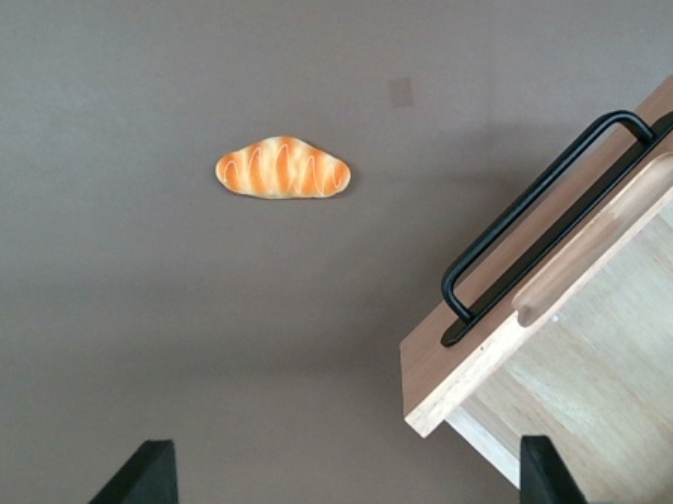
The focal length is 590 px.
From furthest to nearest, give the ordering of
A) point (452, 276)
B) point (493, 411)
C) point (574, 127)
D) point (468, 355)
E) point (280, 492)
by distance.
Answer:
1. point (280, 492)
2. point (574, 127)
3. point (493, 411)
4. point (452, 276)
5. point (468, 355)

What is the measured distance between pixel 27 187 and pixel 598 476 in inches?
24.27

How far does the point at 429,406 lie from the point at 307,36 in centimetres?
41.9

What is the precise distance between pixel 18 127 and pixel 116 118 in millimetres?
104

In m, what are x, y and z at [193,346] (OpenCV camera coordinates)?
(-0.155, 0.104, 0.660)

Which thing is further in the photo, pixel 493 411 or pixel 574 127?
pixel 574 127

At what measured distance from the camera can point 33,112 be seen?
635 mm

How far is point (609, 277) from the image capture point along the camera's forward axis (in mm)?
406

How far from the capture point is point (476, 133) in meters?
0.60

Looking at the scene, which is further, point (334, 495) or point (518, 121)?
point (334, 495)

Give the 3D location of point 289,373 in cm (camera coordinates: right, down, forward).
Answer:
(-5.0, 13.4, 65.7)

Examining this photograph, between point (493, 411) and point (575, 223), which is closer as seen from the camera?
point (575, 223)

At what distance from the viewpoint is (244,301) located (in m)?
0.65

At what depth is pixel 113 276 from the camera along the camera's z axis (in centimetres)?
65.5

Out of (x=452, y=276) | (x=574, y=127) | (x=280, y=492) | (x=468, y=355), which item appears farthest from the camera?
(x=280, y=492)

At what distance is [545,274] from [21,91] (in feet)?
1.87

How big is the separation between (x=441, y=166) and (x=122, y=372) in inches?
16.42

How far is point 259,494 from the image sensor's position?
2.237ft

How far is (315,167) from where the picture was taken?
1.973 feet

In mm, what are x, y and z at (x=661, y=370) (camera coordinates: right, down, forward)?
(240, 88, 413)

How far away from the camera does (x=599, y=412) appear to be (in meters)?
0.42

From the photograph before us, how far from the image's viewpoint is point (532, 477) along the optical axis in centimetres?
13.2

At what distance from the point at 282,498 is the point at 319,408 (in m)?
0.12
